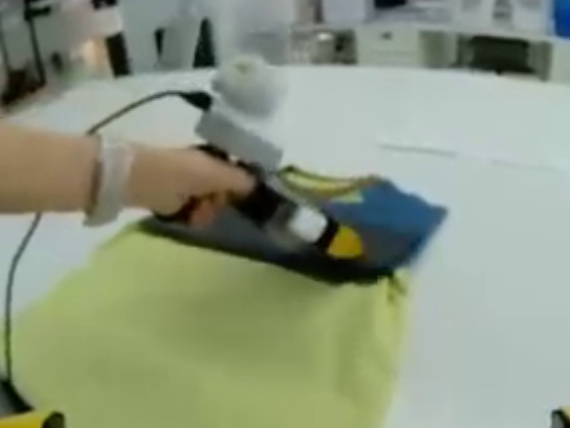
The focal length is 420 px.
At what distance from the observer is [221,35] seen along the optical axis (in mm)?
2853

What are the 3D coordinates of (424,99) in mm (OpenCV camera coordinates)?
(297, -249, 860)

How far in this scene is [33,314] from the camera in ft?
1.245

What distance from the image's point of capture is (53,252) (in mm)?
490

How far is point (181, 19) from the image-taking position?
1788 millimetres

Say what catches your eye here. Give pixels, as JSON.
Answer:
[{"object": "cable", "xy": [21, 258]}]

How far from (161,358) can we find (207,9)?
9.675ft

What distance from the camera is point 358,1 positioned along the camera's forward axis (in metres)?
2.384

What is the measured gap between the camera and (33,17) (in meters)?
5.098

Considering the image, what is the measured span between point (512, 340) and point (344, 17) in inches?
100.97

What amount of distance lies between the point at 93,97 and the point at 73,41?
5354 millimetres

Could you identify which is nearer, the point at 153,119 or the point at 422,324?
the point at 422,324

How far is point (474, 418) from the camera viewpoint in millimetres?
235

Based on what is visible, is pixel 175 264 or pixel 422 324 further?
pixel 175 264

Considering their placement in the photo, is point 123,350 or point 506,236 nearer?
point 123,350

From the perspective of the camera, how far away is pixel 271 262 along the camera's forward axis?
41.4 cm

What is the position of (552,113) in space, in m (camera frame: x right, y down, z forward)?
(0.548, -0.213, 0.736)

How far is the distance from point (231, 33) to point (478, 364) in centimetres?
303.8
